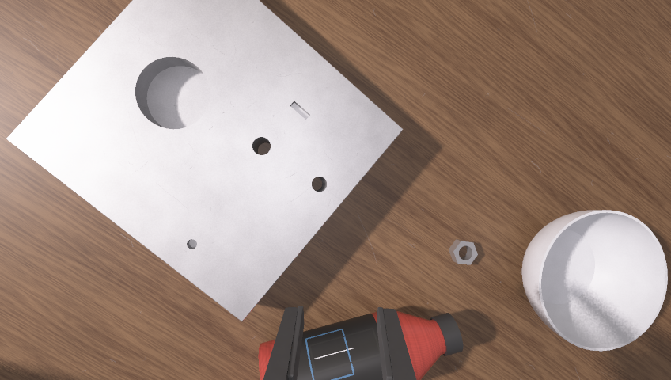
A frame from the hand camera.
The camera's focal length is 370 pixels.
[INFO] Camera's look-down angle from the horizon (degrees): 83°
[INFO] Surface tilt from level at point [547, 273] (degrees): 0°
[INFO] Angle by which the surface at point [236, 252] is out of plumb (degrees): 90°
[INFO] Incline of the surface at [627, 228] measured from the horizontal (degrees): 78°
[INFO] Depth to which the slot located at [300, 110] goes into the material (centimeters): 0.6 cm
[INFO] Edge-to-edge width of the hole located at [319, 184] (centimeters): 1.1 cm
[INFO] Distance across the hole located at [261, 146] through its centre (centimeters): 1.3 cm
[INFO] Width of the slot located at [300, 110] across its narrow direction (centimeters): 0.5 cm
